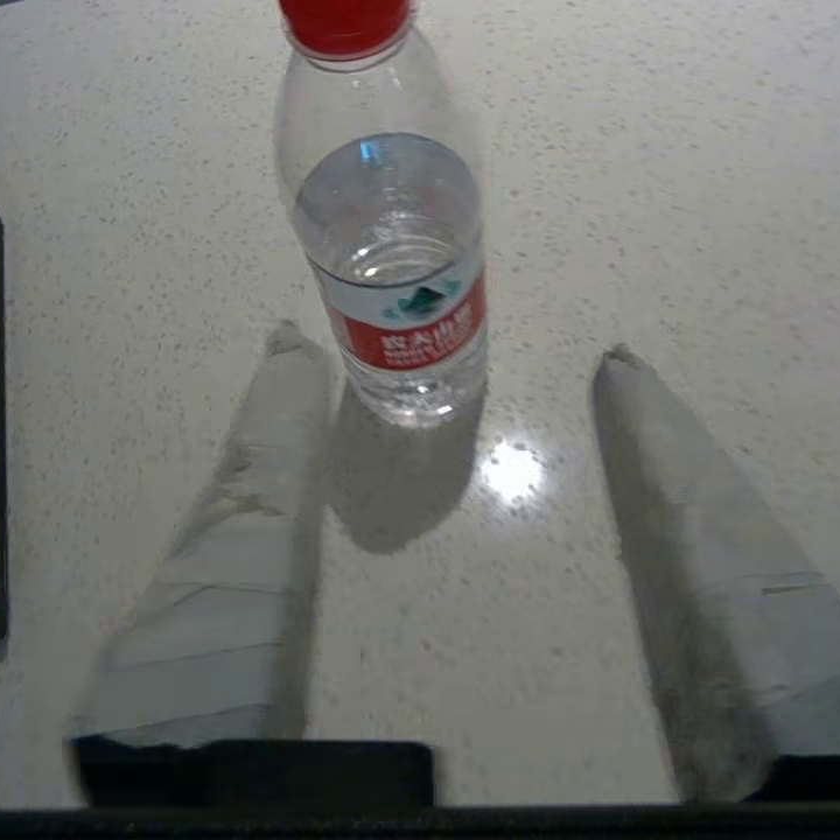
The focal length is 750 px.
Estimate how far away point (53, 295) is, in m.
0.40
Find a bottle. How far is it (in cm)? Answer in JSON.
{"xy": [391, 268], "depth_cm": 24.1}
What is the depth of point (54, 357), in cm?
38.6
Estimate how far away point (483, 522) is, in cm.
32.9
